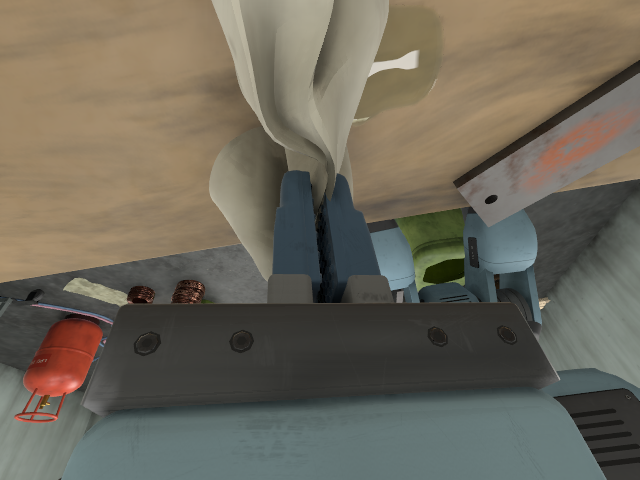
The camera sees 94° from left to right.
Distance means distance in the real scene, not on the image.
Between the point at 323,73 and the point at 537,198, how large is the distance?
33.9 centimetres

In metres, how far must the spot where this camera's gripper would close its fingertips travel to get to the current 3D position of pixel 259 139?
0.129

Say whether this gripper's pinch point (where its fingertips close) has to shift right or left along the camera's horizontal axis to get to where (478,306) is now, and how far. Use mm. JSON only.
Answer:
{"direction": "right", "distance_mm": 44}

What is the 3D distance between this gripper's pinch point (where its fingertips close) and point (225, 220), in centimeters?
22.8

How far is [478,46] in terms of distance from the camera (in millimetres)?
224

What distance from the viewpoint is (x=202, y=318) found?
63mm

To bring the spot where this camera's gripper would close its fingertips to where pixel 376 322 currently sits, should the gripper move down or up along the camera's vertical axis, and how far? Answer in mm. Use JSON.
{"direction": "down", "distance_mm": 33}

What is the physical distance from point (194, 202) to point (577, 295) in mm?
2778

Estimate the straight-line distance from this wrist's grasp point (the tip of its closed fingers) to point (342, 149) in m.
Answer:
0.030

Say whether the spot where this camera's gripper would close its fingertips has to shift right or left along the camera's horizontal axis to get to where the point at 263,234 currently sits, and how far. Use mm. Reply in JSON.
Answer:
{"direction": "left", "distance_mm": 30}

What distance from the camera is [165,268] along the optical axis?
1806mm

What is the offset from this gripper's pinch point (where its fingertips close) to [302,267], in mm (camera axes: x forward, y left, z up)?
(-48, 1, -22)

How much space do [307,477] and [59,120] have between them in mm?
311

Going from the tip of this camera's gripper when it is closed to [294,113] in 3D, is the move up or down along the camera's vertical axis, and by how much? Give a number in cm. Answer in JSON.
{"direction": "up", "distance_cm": 2.6}

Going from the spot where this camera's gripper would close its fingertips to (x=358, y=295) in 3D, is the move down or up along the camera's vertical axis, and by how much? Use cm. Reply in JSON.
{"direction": "down", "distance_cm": 2.9}

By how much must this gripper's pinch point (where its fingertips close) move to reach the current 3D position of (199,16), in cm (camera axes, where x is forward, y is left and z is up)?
(6.6, 7.5, 13.3)

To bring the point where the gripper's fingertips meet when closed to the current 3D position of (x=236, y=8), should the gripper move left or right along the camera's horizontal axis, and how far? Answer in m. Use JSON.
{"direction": "left", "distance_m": 0.019}

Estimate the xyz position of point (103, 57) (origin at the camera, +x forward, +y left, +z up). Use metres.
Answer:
(0.209, 0.152, 0.128)

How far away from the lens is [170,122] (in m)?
0.247

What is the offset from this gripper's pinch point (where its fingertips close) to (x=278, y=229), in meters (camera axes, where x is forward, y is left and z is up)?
(-0.039, 0.009, -0.011)
